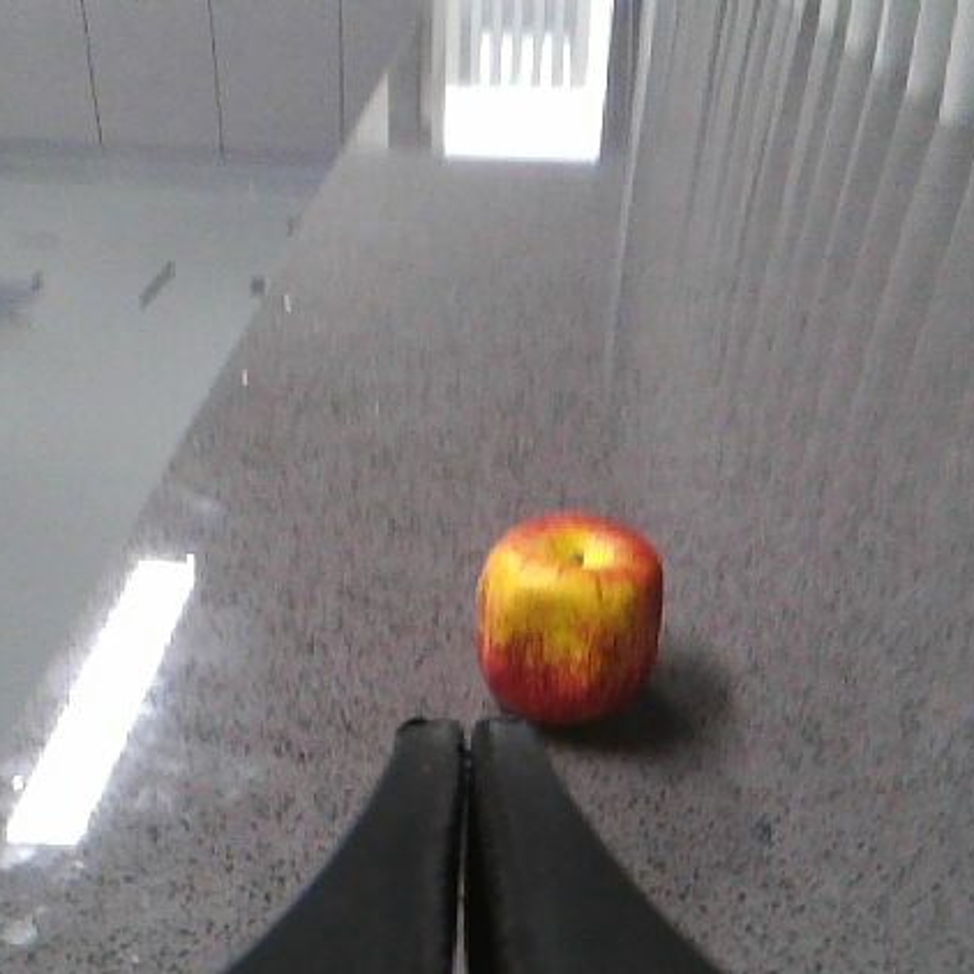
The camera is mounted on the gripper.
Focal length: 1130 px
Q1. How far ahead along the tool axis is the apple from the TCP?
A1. About 0.249m

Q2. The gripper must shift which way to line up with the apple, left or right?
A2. Right

